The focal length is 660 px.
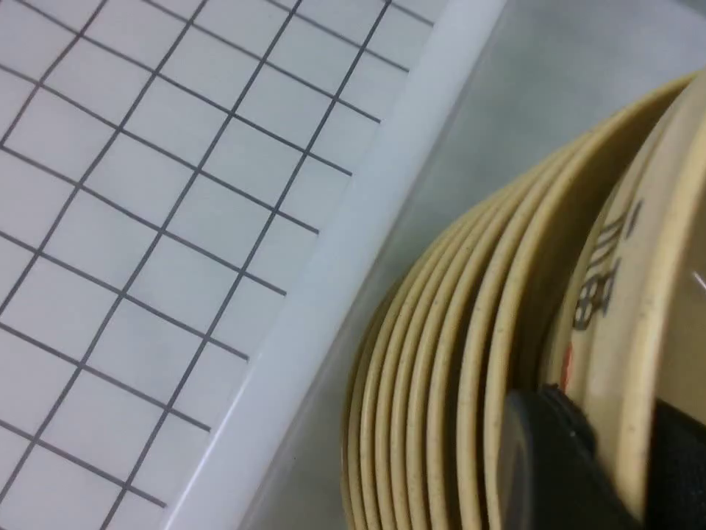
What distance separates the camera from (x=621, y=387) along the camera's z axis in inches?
3.76

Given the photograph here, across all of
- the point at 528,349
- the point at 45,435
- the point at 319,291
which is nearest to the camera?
the point at 528,349

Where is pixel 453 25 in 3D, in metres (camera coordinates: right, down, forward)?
(0.033, -0.079, 0.222)

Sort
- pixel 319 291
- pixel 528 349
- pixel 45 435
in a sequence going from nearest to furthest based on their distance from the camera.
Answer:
1. pixel 528 349
2. pixel 319 291
3. pixel 45 435

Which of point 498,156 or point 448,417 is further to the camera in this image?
point 498,156

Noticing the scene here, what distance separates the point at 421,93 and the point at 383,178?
3.1 centimetres

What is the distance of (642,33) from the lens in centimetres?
41.3

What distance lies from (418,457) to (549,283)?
0.166ft

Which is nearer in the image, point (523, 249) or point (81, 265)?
point (523, 249)

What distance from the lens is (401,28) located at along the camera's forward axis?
397 millimetres

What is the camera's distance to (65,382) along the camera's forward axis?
1.039 feet

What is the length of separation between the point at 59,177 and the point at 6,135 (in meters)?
0.037

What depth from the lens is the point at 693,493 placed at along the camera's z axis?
0.091 m

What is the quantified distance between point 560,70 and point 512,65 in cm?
2.9

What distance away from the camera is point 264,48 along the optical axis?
0.381m

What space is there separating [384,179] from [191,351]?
0.547ft

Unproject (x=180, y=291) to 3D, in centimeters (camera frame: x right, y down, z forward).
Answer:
(-8.8, 1.4, 33.7)

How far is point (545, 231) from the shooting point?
0.467 feet

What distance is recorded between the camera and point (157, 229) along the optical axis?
13.46 inches

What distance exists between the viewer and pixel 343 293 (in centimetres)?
20.0

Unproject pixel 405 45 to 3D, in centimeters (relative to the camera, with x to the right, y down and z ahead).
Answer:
(3.1, -12.9, 39.5)

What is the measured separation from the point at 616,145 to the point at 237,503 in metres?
0.132

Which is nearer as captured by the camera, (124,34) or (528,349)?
(528,349)
